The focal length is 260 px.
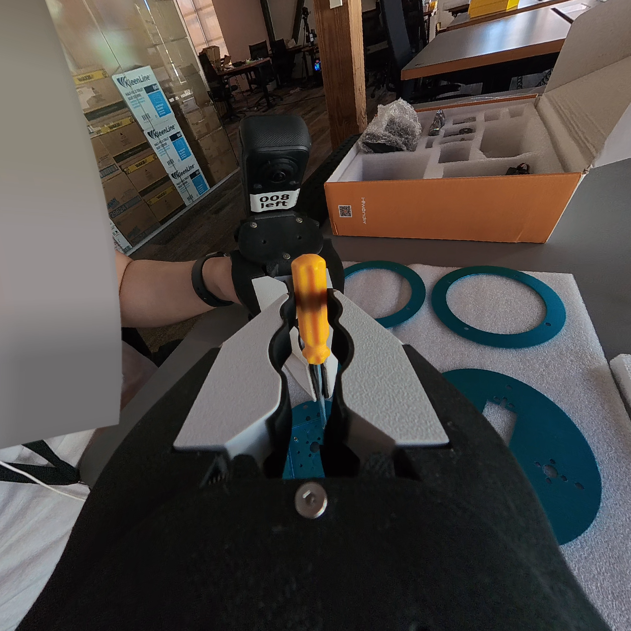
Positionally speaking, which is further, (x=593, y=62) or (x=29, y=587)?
(x=593, y=62)

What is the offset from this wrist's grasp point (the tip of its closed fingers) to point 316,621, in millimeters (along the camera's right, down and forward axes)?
(2, 56, -116)

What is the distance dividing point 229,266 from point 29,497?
0.273m

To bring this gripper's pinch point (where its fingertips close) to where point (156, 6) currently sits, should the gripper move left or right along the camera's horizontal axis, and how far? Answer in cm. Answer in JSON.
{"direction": "left", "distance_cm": 128.8}

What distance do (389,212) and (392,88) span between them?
3334 mm

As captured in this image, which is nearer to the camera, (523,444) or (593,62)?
(523,444)

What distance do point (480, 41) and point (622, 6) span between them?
45.72 inches

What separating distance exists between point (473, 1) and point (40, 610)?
3346 millimetres

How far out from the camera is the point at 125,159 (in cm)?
211.2

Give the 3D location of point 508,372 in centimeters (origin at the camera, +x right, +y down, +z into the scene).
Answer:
(16.8, 4.9, 23.0)

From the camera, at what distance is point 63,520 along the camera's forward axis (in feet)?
0.817

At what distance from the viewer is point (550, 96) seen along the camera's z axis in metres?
0.436

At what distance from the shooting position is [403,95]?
1.418m

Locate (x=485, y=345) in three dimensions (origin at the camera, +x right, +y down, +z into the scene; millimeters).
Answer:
(161, 28, 251)

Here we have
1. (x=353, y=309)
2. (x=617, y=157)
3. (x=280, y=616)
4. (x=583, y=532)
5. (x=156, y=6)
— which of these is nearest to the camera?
(x=280, y=616)

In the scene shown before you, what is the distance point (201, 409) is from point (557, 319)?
319 millimetres

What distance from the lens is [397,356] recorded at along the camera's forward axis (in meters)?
0.090

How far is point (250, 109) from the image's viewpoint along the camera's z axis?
193.62 inches

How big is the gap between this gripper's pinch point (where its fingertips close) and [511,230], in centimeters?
32.1

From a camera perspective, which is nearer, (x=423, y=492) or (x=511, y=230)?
(x=423, y=492)

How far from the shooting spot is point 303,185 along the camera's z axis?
55.5cm

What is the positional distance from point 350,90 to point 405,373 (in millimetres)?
2801

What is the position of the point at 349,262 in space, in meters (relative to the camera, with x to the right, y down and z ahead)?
(0.049, -0.076, 0.379)

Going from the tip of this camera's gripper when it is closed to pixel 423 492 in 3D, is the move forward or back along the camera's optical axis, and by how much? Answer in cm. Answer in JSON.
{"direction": "back", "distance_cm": 10.2}

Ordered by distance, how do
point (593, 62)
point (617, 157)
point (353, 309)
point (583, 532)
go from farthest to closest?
point (593, 62) → point (617, 157) → point (583, 532) → point (353, 309)

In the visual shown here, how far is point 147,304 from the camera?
0.368m

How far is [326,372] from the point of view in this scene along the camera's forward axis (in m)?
0.184
